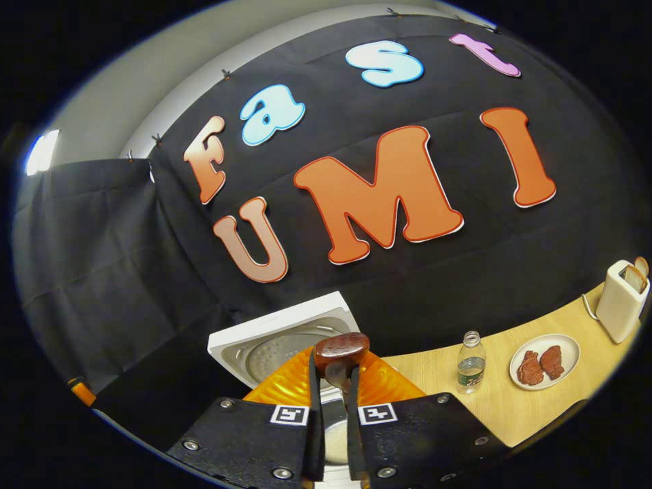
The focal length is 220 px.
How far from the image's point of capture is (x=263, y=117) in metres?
0.544

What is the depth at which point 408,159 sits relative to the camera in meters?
0.445

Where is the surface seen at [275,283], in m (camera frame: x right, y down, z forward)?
(-0.175, 0.153, 0.724)

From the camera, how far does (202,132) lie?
0.641 m

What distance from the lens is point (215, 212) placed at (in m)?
0.727

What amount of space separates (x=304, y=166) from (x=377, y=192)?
0.206m

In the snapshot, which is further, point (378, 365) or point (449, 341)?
point (449, 341)

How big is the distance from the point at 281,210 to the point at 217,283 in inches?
20.35

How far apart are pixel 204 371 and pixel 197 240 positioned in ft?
2.039

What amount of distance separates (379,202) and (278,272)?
412mm

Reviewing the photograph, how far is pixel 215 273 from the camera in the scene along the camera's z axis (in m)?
0.835

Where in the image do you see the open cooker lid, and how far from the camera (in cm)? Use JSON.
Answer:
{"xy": [281, 339], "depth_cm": 27.1}

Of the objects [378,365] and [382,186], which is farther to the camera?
[382,186]

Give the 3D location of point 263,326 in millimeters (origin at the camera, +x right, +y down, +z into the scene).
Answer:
(-83, 122, 259)

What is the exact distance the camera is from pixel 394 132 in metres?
0.435

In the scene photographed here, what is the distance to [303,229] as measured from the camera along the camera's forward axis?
0.597m

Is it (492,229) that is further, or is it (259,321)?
(492,229)

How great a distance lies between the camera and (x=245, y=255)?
29.23 inches
